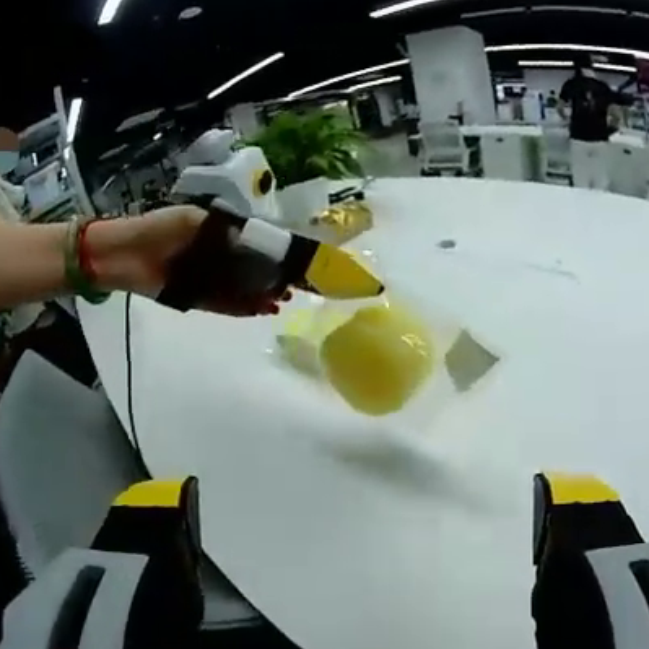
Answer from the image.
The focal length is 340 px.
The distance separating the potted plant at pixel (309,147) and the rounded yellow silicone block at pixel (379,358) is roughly 73 centimetres.
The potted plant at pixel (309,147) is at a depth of 76 centimetres.
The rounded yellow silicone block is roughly 8 centimetres across.
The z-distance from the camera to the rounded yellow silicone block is 23 centimetres.
